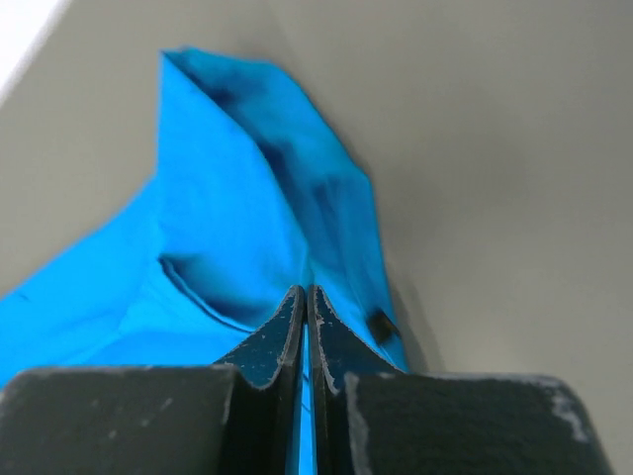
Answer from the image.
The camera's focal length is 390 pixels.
As far as I can tell, the surface at column 238, row 302 is 0.22 metres from the camera.
Checking the surface at column 2, row 331 against the surface at column 283, row 258, the farther from the camera turns out to be the surface at column 2, row 331.
The Euclidean distance from the surface at column 478, row 67 to the surface at column 591, row 135 measures 0.06 metres.
